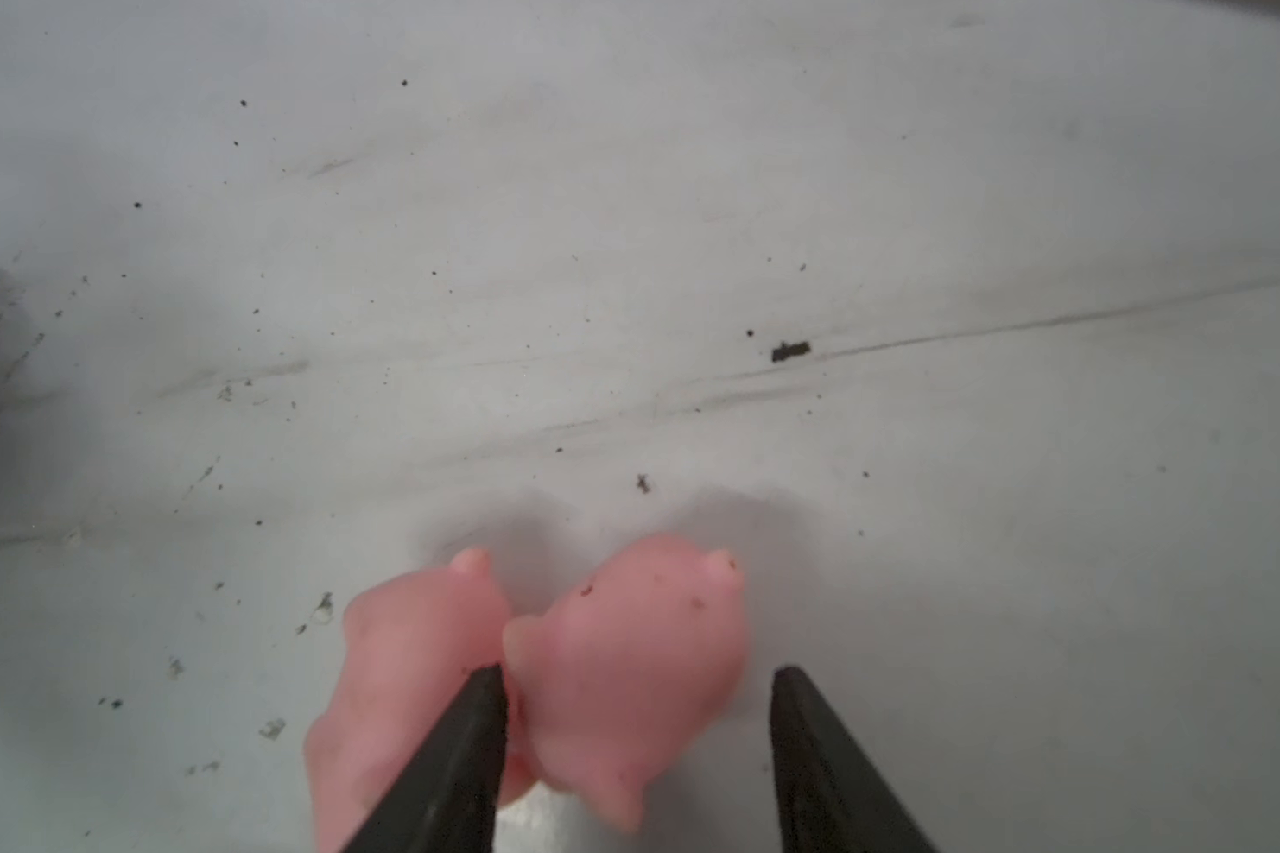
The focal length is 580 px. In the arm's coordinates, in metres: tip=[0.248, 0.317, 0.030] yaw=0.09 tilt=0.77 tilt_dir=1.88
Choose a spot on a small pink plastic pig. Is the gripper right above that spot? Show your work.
Small pink plastic pig: pixel (628, 665)
Going straight down, the gripper lands at: (626, 699)
Gap right in the image: about 0.001 m
Gap up in the image: about 0.005 m
Image right, in the arm's axes = (cos(yaw), sin(yaw)) = (cos(0.09), sin(0.09)) = (0.996, 0.090)
Image up, in the arm's axes = (-sin(yaw), cos(yaw)) = (-0.090, 0.996)
Move = gap right * image right + gap up * image up = 0.001 * (0.996, 0.090) + 0.005 * (-0.090, 0.996) = (0.001, 0.005) m
Goal = tip + move = (0.248, 0.317) + (0.001, 0.005) = (0.249, 0.322) m
Distance to move = sqrt(0.001^2 + 0.005^2) = 0.005 m
Lined up (within 0.02 m)? 0.005 < 0.02, so yes
